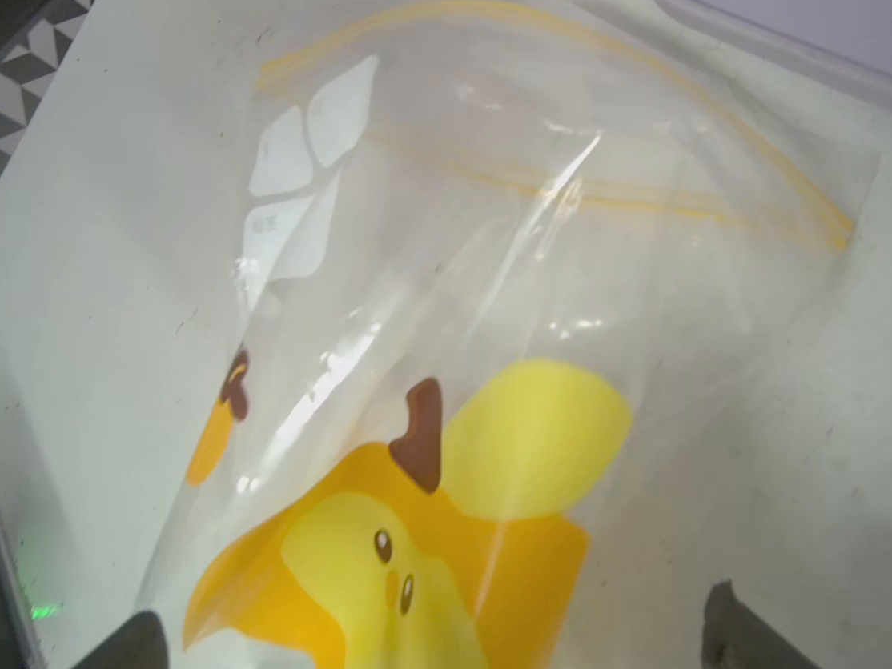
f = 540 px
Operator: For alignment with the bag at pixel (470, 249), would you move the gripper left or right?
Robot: right
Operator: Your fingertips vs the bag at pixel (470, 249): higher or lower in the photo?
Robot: Lower.
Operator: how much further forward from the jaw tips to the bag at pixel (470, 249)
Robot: 102 mm forward.
